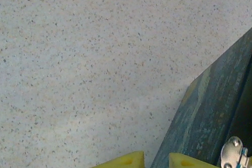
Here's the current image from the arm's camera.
jaw tip to the hasp at x=235, y=154 distance: 0.06 metres.
